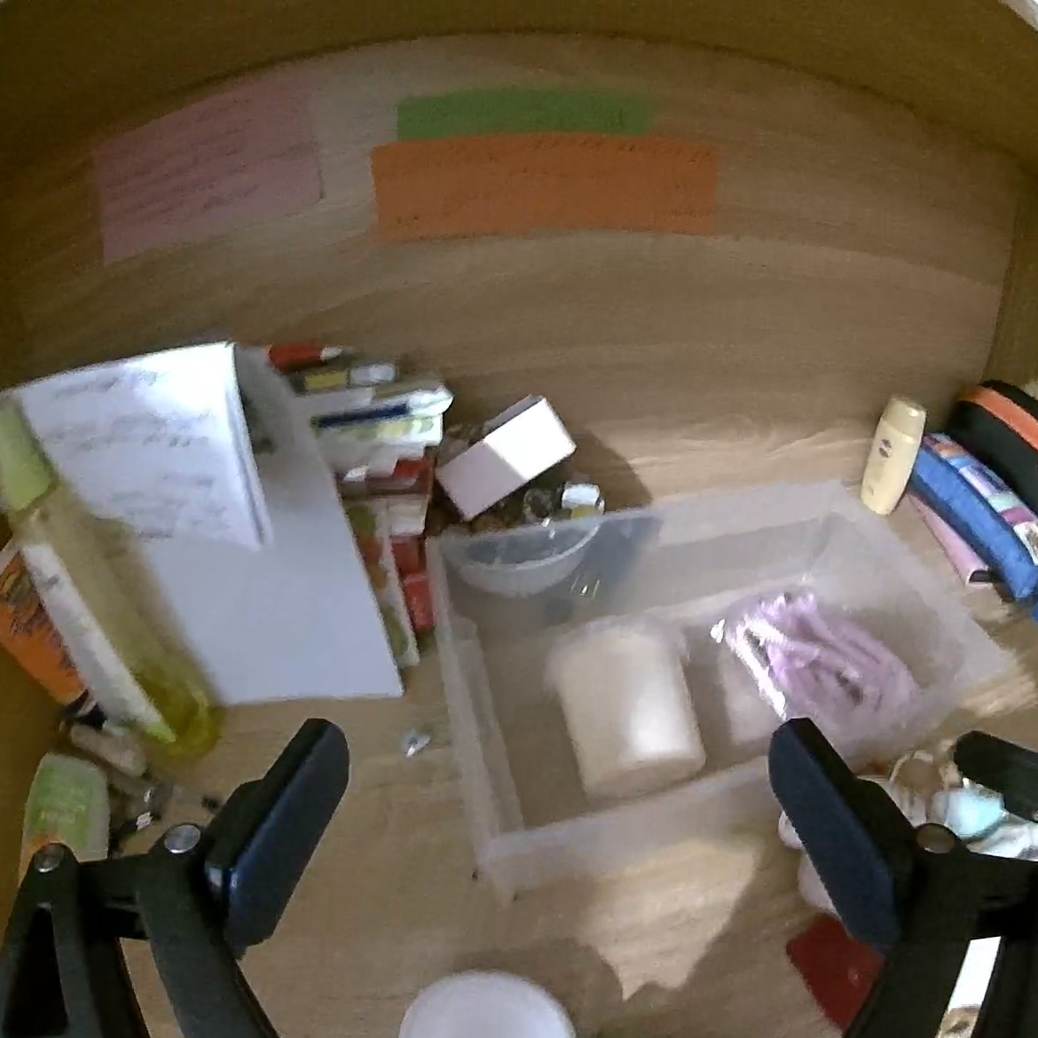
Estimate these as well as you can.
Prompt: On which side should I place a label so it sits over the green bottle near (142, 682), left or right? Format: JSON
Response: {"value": "left"}

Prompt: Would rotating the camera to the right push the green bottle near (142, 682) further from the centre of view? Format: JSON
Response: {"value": "yes"}

